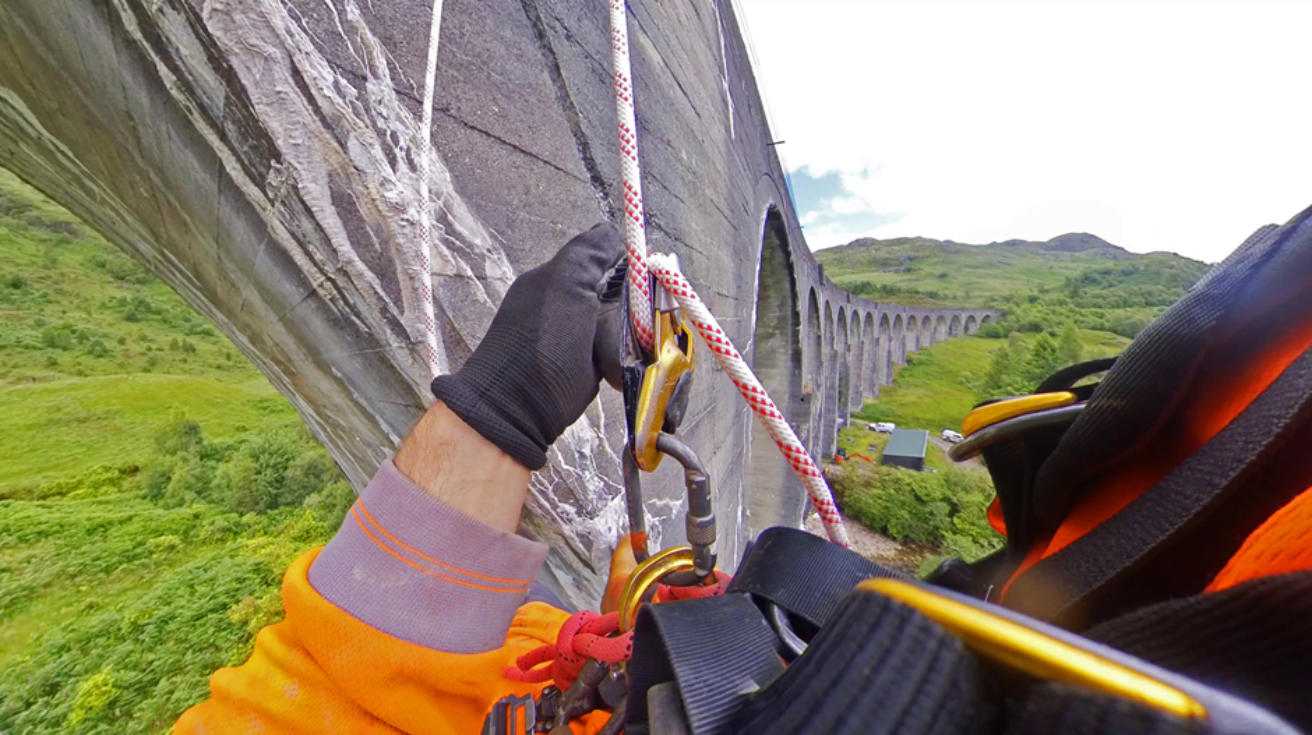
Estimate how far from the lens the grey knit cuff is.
27.4 centimeters
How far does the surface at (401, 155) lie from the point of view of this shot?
31.7 centimeters
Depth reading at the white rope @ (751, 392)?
33.0 centimeters
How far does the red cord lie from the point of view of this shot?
27.7 centimeters
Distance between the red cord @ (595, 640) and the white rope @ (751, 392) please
15.7 centimeters
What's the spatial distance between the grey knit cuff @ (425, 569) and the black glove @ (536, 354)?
12.2 centimeters
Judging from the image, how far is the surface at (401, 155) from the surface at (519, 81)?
10.8 centimeters
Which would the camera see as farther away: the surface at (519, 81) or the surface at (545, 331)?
the surface at (519, 81)
